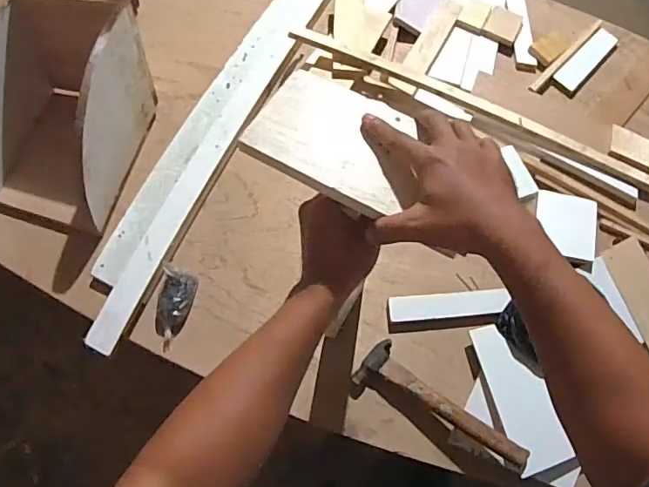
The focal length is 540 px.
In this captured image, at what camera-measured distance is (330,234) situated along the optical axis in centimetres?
50.6

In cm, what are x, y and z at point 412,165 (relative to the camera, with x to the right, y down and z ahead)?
(7.6, -6.6, 45.0)

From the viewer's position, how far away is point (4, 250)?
92.6 centimetres

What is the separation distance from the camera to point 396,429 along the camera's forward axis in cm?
82.7

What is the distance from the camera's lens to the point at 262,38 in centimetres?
113.9

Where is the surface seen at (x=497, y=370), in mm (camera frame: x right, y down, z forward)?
(282, 216, 837)

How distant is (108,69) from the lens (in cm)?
80.0

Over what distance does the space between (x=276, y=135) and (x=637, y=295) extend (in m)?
0.780

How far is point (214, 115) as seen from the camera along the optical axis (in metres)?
1.040

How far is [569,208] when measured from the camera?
3.184 ft

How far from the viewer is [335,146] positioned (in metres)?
0.498

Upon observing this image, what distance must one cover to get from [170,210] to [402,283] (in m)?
0.440

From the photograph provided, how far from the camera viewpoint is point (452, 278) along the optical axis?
3.167 feet

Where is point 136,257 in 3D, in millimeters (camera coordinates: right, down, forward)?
(-331, 31, 908)
